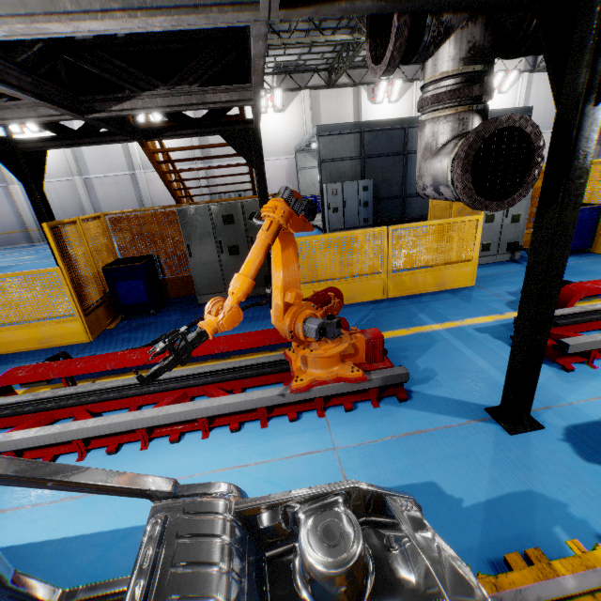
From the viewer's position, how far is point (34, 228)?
20922 mm

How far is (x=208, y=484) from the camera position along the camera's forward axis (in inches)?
53.6

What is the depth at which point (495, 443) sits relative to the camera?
288cm

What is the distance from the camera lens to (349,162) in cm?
1341

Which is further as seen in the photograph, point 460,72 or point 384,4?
point 460,72

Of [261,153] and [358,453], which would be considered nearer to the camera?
[358,453]

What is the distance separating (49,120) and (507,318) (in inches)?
273

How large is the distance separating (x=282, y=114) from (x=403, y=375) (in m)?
22.2

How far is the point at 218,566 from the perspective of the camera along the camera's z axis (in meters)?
1.09

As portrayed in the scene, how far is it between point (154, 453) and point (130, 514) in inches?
24.9

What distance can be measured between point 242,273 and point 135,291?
5.08m

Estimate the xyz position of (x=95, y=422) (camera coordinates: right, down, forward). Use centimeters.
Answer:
(-214, 127, 314)

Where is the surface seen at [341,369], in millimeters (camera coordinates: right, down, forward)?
(464, 785, 3416)

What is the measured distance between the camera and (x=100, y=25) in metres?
1.63

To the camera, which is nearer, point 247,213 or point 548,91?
point 247,213

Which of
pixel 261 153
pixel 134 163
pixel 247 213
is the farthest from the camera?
pixel 134 163

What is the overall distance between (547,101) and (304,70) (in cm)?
1872

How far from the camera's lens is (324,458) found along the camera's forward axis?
9.54ft

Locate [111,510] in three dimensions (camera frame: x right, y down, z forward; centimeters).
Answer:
(-166, 184, 264)

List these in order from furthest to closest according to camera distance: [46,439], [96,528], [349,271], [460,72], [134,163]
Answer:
[134,163]
[349,271]
[46,439]
[96,528]
[460,72]

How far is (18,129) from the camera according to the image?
18734 mm

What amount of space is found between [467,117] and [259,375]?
131 inches

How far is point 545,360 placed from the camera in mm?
3965
